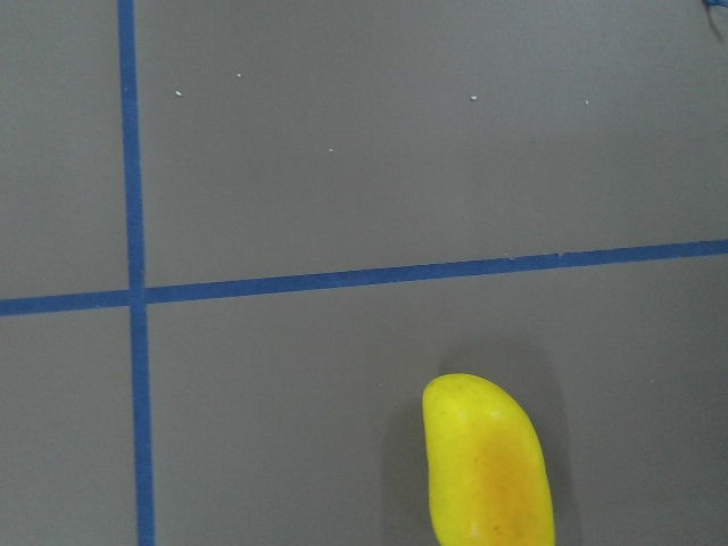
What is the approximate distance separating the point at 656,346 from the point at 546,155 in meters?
0.15

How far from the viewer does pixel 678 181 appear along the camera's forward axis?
366 millimetres

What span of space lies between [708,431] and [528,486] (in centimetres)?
15.9

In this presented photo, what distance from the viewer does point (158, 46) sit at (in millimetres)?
341

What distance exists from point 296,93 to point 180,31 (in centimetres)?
8.5

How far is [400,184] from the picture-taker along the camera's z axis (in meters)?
0.35

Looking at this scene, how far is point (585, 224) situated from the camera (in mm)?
356

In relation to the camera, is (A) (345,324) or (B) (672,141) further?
(B) (672,141)

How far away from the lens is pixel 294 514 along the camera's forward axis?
12.64 inches

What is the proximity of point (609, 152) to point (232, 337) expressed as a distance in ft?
0.92

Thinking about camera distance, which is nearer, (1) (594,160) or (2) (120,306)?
(2) (120,306)

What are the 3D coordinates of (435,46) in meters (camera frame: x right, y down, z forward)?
(0.048, -0.156, 0.359)

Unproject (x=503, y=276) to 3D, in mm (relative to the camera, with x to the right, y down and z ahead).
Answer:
(92, 1, 347)

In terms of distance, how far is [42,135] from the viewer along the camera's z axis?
32.8 cm

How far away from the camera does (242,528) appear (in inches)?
12.50

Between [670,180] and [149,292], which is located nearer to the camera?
[149,292]

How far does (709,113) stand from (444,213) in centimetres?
20.9

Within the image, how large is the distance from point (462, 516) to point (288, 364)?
132 mm

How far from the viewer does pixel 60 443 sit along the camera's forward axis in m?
0.31

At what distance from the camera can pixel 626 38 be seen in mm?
374

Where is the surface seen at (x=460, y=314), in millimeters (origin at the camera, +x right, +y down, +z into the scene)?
(62, 25, 342)
